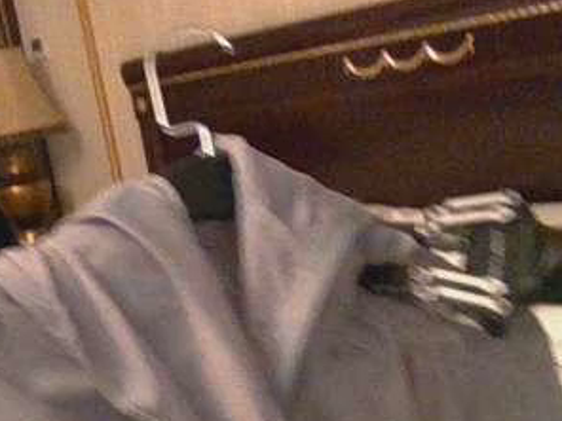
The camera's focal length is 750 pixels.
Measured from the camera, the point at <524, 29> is 1831 mm away.
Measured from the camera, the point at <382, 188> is 2135 mm away.
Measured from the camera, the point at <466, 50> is 1913 mm away.
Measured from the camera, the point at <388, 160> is 2101 mm away.
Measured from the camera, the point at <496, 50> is 1875 mm away.
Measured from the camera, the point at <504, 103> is 1902 mm away.
